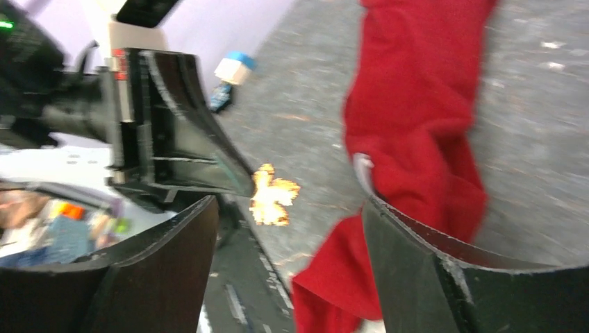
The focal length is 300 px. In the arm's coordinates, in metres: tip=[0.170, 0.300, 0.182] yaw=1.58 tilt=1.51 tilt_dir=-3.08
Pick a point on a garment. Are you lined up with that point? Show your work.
Garment: at (410, 103)
Where the gripper would land, going straight down: (410, 274)
Offset right in the image ≈ 0.046 m
Offset up in the image ≈ 0.146 m
Image right, in the arm's axes = (cos(yaw), sin(yaw)) = (cos(1.58), sin(1.58)) = (-0.009, 1.000)
Image up, in the arm's axes = (-sin(yaw), cos(yaw)) = (-1.000, -0.009)
Move = offset right × image right + offset up × image up = 0.046 × (-0.009, 1.000) + 0.146 × (-1.000, -0.009) = (-0.146, 0.045) m
Target = tip + move = (0.170, 0.300) + (-0.146, 0.045) = (0.024, 0.345) m
Distance to move = √((-0.146)² + 0.045²) = 0.153 m
Lined up (within 0.02 m)? 0.153 ≥ 0.02, so no
